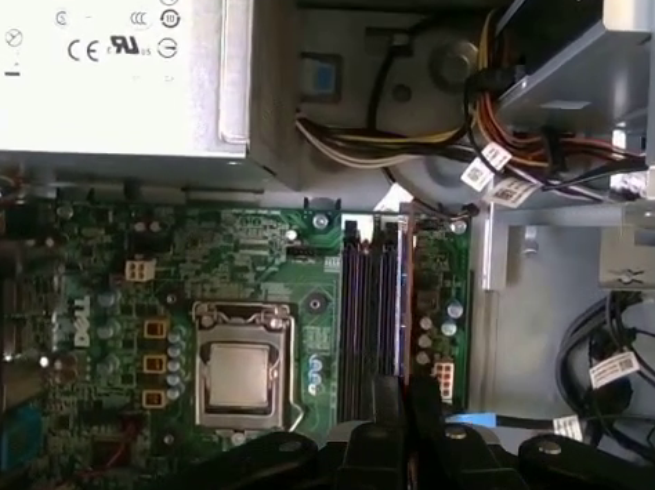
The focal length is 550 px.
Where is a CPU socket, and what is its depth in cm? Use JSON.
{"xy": [243, 338], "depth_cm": 28.4}
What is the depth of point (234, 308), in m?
0.284
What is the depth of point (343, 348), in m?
0.285
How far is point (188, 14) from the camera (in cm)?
14.1
